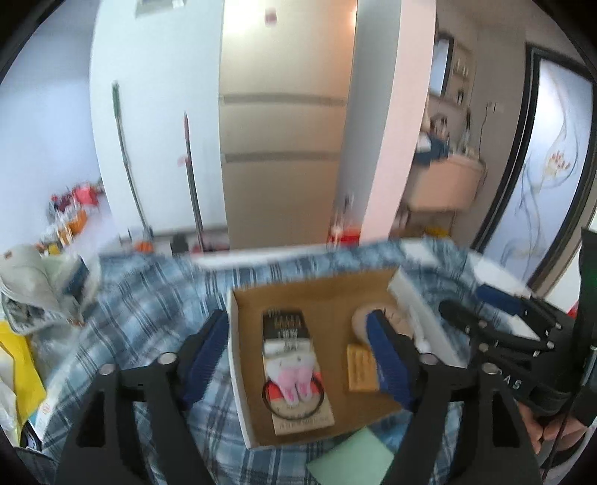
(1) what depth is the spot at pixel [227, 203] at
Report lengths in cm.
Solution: approx. 98.1 cm
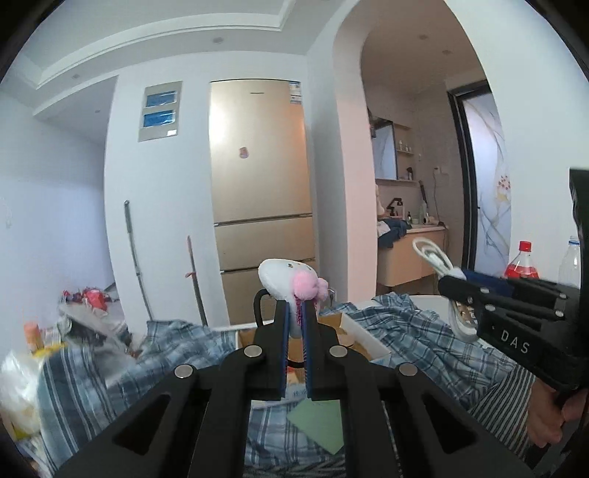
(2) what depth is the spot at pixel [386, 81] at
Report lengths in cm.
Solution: approx. 169.5 cm
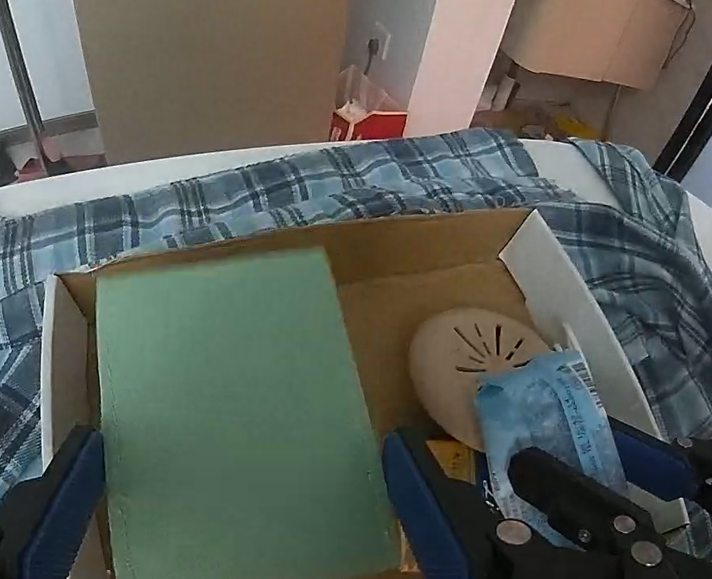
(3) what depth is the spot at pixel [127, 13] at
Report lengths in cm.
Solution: approx. 69.8 cm
